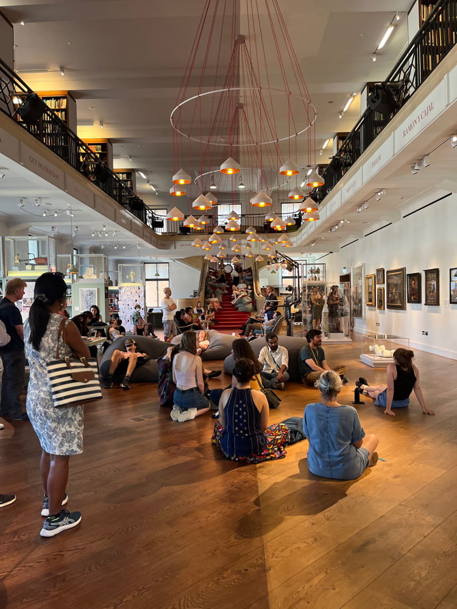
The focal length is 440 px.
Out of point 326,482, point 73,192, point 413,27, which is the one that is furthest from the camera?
point 73,192

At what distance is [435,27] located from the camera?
6926 millimetres

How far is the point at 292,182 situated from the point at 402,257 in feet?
40.7

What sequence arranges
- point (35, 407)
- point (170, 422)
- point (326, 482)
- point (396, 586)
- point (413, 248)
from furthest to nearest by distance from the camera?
1. point (413, 248)
2. point (170, 422)
3. point (326, 482)
4. point (35, 407)
5. point (396, 586)

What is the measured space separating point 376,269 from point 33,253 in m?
11.2

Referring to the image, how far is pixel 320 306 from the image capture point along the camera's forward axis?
13695mm

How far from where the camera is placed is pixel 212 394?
5609mm

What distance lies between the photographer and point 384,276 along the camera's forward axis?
15070mm

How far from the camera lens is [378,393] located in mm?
6176

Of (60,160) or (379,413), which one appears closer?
(379,413)

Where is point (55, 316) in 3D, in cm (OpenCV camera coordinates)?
(-111, 8, 285)

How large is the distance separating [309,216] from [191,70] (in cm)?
585

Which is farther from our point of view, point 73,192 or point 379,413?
point 73,192

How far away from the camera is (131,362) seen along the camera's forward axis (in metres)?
7.78

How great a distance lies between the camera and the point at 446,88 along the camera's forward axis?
19.5 ft

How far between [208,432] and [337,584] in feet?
9.21

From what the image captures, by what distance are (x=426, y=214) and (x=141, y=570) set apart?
1144 centimetres

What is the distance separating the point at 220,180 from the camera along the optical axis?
24156 millimetres

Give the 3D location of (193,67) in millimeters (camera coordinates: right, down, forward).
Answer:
(-857, -5791, 10875)

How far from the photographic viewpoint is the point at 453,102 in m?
5.78

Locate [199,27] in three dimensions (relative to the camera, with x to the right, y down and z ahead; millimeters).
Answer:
(-594, -5680, 9117)

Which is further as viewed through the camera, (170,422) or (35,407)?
(170,422)

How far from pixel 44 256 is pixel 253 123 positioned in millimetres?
7726
